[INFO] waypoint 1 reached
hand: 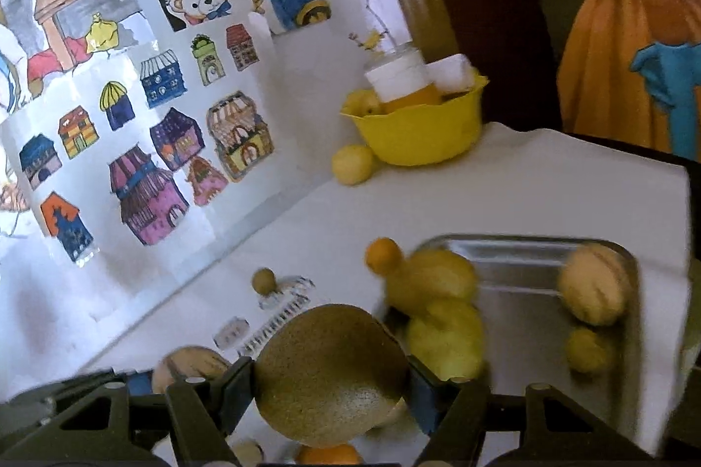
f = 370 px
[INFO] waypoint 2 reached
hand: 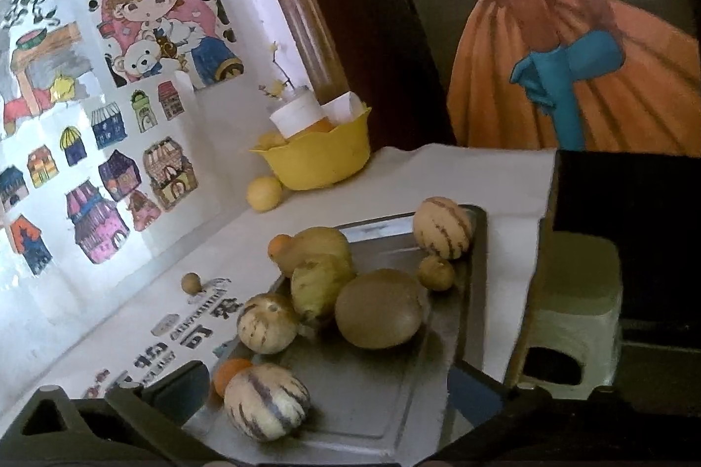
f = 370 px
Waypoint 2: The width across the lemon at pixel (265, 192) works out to 6.3 cm.
